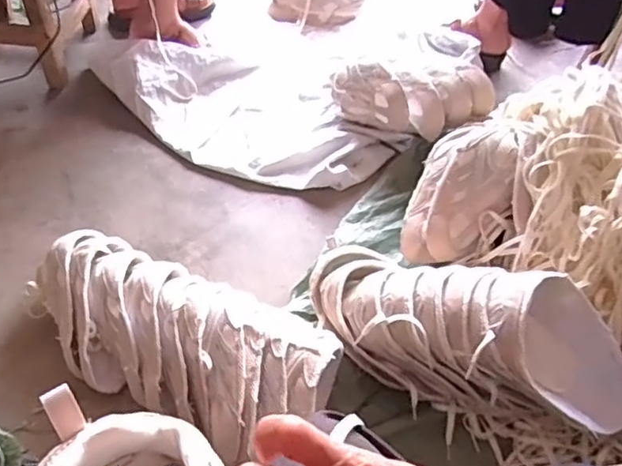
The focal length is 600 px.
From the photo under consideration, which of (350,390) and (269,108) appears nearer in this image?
(350,390)

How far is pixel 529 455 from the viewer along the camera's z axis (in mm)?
841

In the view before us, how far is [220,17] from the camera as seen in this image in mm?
1546

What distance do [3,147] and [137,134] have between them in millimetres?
275

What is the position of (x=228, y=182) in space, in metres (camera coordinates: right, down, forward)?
(-0.165, -0.101, 1.170)

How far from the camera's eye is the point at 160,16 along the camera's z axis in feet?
4.215

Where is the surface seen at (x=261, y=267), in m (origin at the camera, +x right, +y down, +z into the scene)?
(-0.087, 0.060, 1.042)

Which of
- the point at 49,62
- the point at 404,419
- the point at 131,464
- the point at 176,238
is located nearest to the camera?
the point at 131,464

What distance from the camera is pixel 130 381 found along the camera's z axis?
2.685 ft

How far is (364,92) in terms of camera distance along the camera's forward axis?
3.943ft

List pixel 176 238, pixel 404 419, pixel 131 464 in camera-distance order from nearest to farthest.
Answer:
1. pixel 131 464
2. pixel 404 419
3. pixel 176 238

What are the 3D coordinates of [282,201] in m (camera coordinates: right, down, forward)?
(-0.056, -0.060, 1.152)

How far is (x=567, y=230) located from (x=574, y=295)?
0.363ft

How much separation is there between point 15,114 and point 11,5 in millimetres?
395

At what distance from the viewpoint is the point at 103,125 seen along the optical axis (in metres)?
1.246

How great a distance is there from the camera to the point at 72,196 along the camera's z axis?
1115 mm

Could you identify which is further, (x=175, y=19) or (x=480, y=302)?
(x=175, y=19)

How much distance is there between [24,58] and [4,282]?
64.5 cm

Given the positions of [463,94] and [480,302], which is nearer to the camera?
[480,302]

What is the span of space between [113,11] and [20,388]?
1.033 meters

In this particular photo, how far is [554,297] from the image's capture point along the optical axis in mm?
823

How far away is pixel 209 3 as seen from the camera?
1.546 metres

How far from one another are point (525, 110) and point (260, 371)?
0.612 m
